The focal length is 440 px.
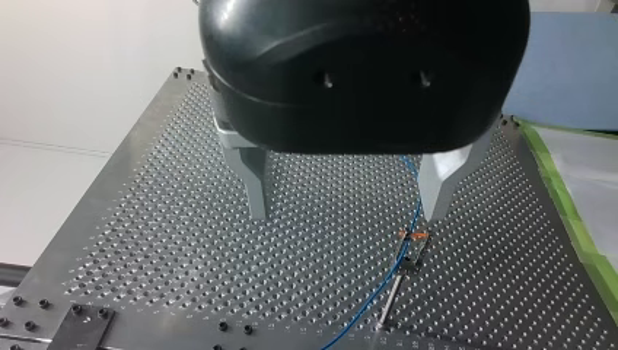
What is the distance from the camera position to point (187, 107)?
36.10 inches

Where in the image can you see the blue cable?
[382,288]

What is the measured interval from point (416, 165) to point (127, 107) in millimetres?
1205

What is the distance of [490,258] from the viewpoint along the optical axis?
0.686 m

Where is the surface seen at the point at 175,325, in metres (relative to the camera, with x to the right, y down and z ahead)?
(-0.164, 0.163, 0.528)

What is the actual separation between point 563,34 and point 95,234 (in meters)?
1.121

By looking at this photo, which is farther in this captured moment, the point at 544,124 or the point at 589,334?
the point at 544,124

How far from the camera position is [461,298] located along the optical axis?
618 millimetres

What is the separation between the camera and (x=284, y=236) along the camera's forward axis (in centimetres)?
66.5

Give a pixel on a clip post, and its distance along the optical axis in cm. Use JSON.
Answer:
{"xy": [410, 253], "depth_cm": 49.5}

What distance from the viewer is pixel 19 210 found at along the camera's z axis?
5.050 ft

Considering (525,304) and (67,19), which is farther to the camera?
(67,19)

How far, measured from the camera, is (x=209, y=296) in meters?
0.566

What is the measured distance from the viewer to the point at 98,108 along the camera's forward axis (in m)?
1.653

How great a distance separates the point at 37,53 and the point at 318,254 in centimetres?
142.4

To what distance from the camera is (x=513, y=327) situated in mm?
592

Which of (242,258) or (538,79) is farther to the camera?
(538,79)

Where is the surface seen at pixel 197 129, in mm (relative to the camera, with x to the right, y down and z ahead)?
(-226, -116, 860)

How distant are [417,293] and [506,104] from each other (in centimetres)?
68.5
